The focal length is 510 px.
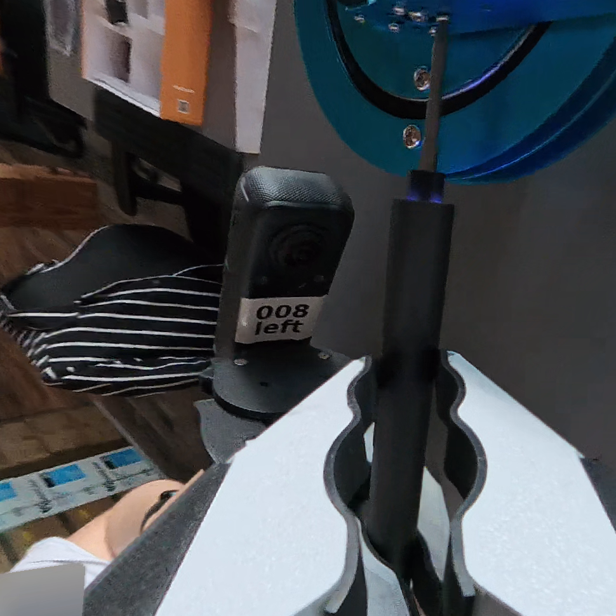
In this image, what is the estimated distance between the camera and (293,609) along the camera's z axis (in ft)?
0.209

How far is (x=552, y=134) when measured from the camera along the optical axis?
0.134 metres

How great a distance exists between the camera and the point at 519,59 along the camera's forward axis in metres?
0.131

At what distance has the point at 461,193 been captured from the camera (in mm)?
232

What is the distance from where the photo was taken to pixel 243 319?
237 millimetres

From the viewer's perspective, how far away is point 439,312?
0.136 m

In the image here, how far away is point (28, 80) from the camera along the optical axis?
7.440 ft

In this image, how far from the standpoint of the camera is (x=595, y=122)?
13.5 centimetres

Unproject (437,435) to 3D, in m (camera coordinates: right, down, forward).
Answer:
(0.068, 0.066, 0.252)

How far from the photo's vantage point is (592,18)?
0.115m

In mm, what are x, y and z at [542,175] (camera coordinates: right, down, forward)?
(93, -52, 201)
